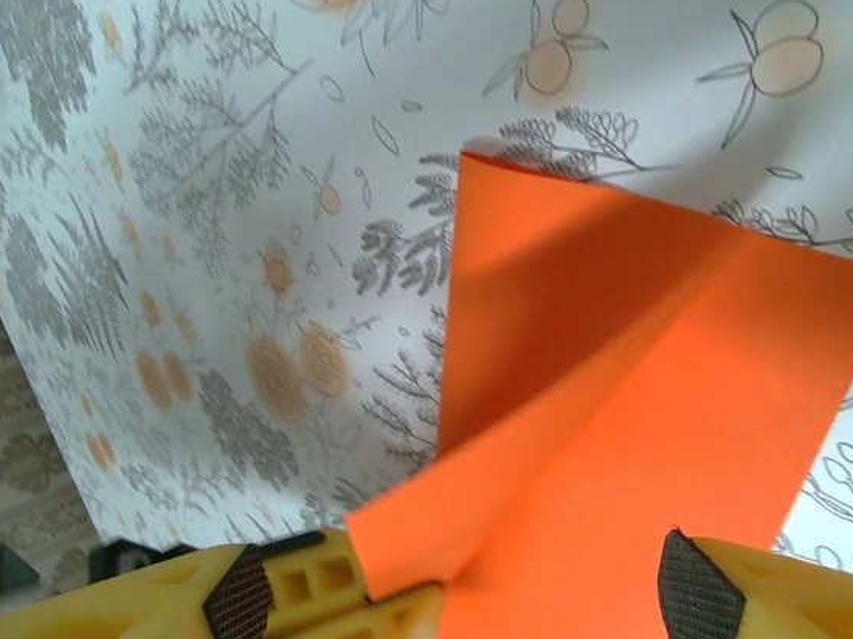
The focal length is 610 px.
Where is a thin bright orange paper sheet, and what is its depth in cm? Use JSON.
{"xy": [652, 357], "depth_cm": 13.7}
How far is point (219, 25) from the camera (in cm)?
20.3
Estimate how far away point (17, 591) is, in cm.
12.2
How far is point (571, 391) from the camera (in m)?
0.141
